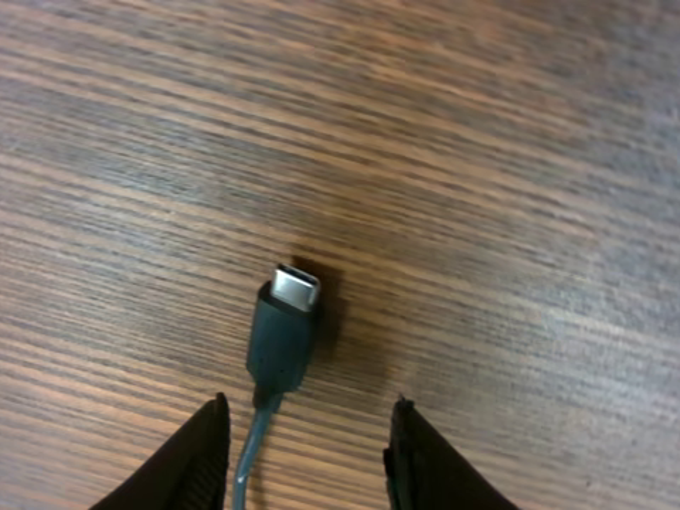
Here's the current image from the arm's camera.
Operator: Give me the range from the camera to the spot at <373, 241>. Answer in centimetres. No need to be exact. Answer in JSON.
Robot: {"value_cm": 8}
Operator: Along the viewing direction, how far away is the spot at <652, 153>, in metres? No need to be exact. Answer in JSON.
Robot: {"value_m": 0.06}
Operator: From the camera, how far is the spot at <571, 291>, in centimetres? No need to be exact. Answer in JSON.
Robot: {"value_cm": 8}
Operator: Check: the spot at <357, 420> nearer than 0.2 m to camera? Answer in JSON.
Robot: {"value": true}
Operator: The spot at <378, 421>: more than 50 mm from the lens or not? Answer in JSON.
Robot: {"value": true}
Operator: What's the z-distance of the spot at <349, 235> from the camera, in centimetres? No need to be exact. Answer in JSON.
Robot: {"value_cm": 8}
